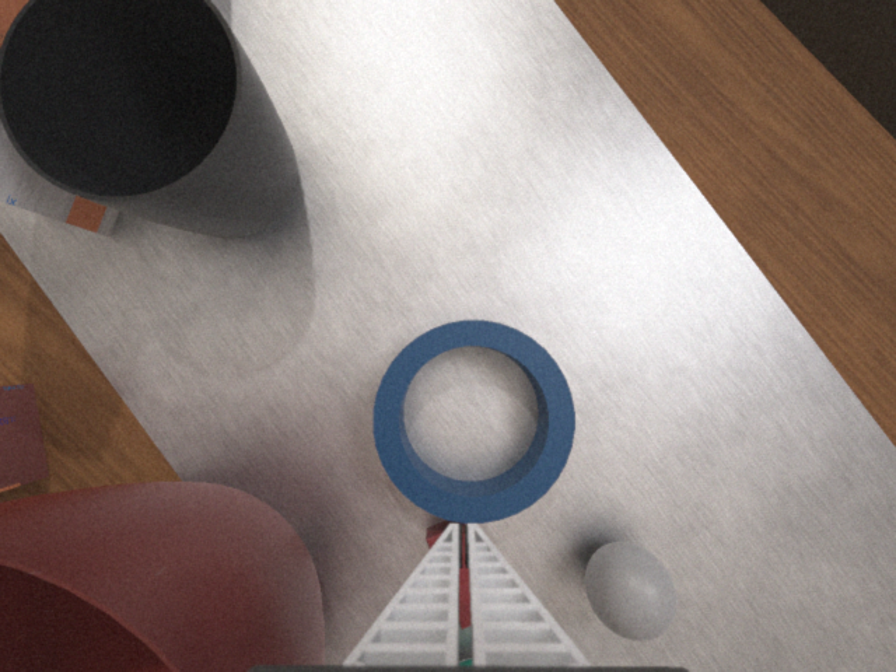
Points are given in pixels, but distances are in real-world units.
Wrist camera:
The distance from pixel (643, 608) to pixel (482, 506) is 8.4 cm.
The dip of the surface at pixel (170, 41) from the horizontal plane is 85 degrees.
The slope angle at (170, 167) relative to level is 0 degrees.
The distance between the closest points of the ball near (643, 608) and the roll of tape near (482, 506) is 4.4 cm.
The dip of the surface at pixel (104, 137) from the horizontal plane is 84 degrees.
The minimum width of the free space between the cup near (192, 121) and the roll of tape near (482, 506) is 10.0 cm.
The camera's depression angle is 88 degrees.
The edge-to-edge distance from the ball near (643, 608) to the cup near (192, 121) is 24.5 cm.
